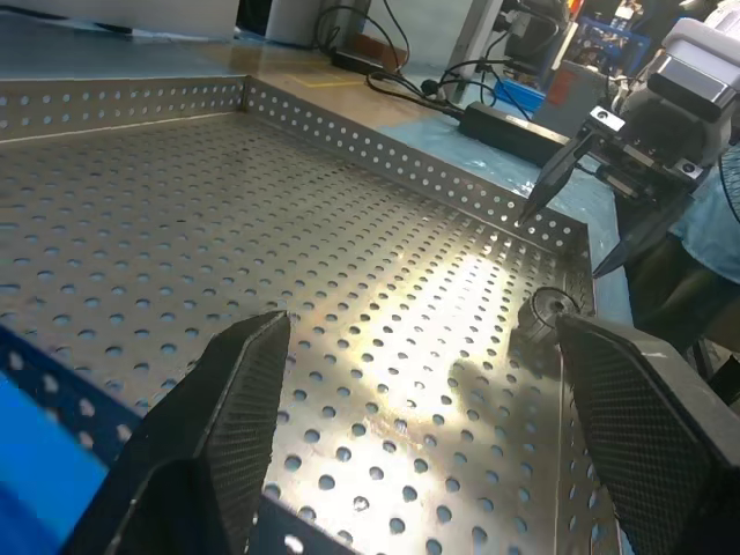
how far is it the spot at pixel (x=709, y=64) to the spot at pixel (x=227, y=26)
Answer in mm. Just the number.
767

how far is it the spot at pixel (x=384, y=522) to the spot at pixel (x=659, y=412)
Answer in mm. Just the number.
128

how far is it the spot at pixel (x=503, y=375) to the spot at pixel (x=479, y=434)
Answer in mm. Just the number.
55

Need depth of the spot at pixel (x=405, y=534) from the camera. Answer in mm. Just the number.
166

